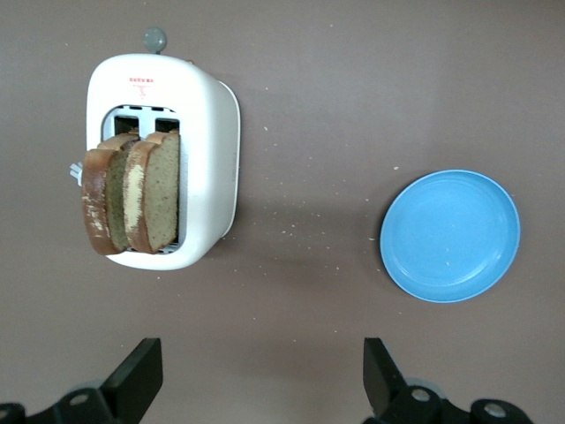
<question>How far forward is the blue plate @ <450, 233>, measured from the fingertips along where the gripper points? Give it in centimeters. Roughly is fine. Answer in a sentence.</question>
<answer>Along the gripper's pointing direction, the blue plate @ <450, 233> lies ahead of the fingertips by 34 centimeters.</answer>
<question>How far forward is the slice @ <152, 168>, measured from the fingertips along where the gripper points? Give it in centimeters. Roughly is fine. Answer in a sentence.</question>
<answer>Along the gripper's pointing direction, the slice @ <152, 168> lies ahead of the fingertips by 13 centimeters.</answer>
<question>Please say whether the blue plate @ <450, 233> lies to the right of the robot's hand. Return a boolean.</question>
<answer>True</answer>
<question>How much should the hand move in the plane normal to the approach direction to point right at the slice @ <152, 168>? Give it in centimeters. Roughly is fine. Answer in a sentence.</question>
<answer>The in-plane displacement from the gripper axis to the slice @ <152, 168> amounts to 10 centimeters to the left and 9 centimeters up.</answer>
